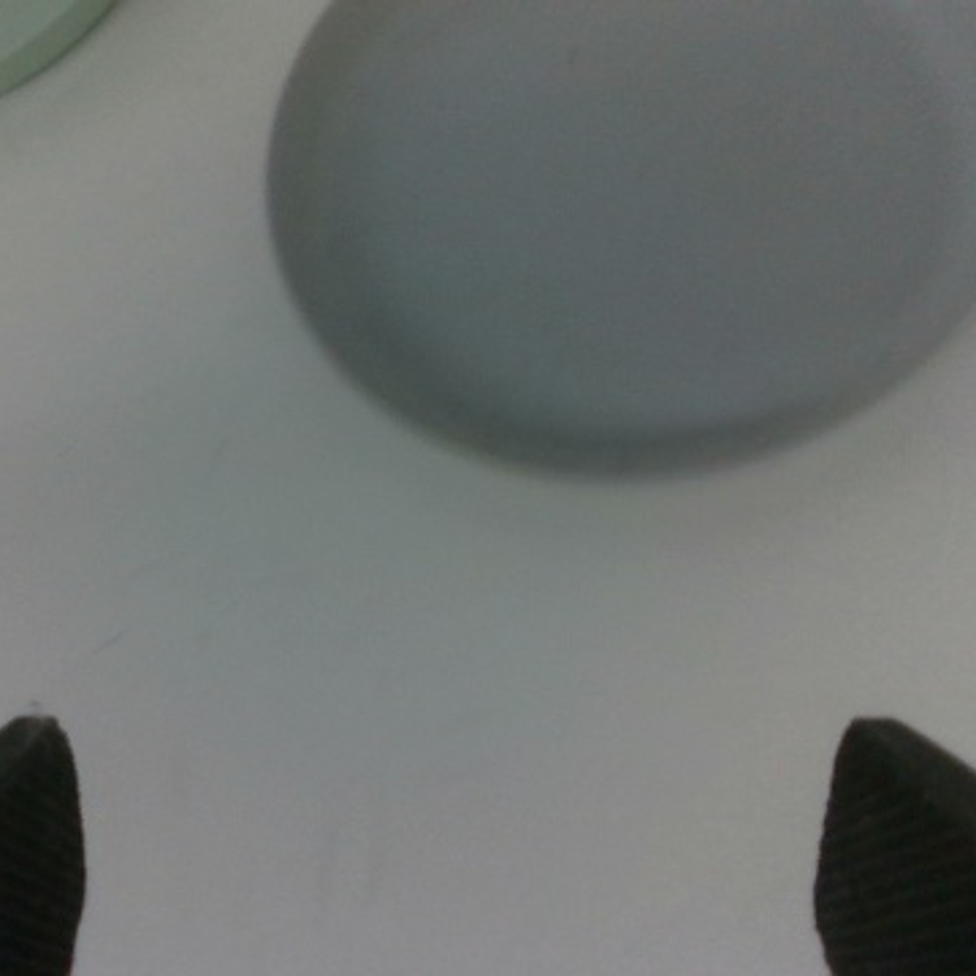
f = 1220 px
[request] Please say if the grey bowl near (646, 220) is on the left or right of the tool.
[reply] Right
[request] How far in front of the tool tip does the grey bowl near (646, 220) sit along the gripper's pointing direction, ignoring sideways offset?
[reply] ~21.9 cm
